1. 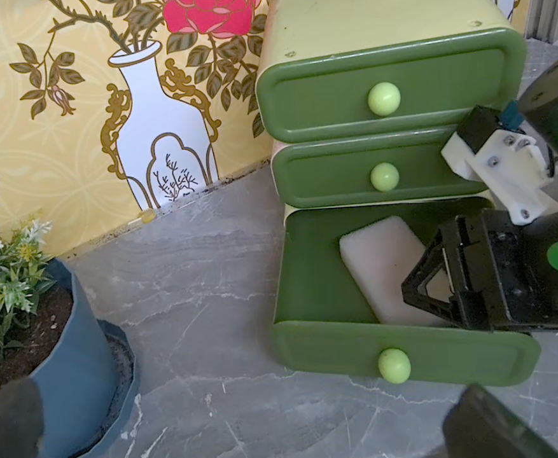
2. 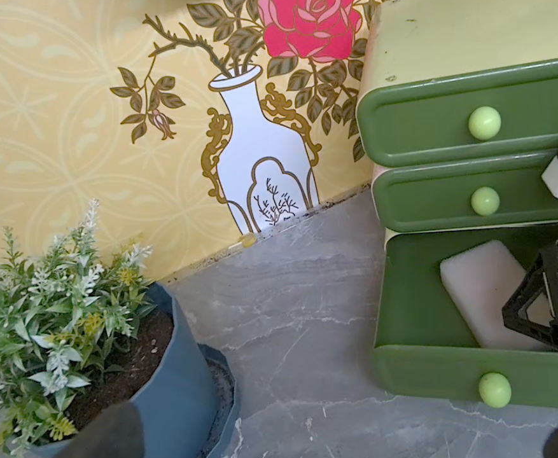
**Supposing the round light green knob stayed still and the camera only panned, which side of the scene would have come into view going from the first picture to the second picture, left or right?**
left

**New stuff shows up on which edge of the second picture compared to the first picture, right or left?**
left

